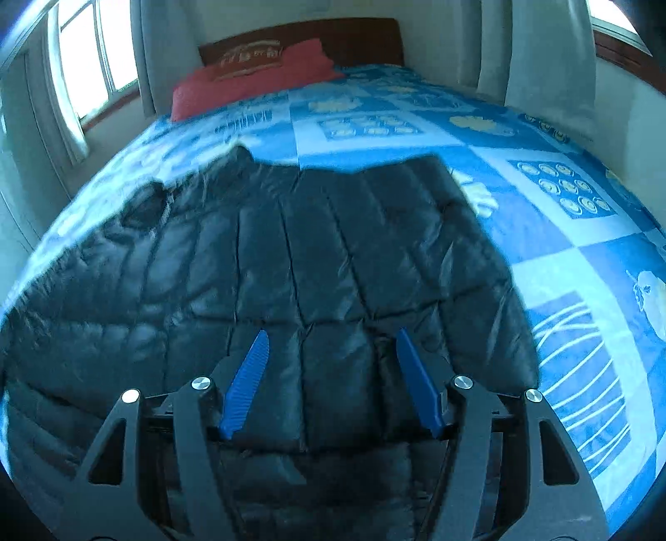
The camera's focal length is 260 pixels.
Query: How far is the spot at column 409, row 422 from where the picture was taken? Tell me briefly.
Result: Maybe 10.1 centimeters.
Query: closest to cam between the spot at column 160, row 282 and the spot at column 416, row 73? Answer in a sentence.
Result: I'd say the spot at column 160, row 282.
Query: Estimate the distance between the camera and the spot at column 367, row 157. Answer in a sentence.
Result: The camera is 30.2 centimeters from the spot at column 367, row 157.
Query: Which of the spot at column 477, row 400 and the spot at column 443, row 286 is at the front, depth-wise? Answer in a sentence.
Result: It's the spot at column 477, row 400.
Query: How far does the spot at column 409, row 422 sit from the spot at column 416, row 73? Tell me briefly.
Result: ~142.0 centimeters
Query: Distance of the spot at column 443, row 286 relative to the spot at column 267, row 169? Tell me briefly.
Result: About 22.2 centimeters.
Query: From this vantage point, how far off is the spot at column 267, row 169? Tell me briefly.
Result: Around 26.5 centimeters.
